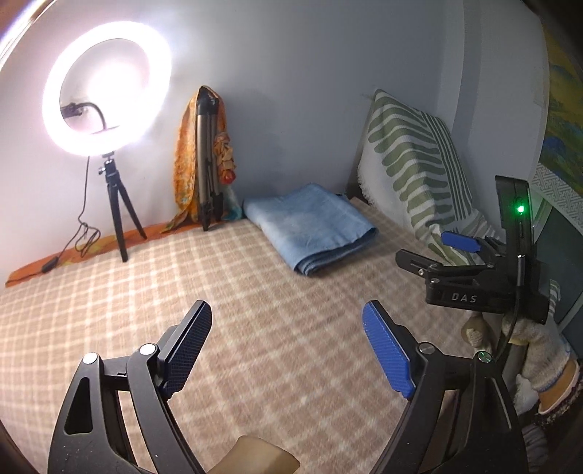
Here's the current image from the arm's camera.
The distance from the camera to the folded pants seen at (309,226) comes out to 19.8 inches.
The checked blanket seen at (255,328) lies at roughly 12.8 inches from the camera.
Depth-wise, the point at (111,289) exceeds the point at (257,392) by 3.6 inches.
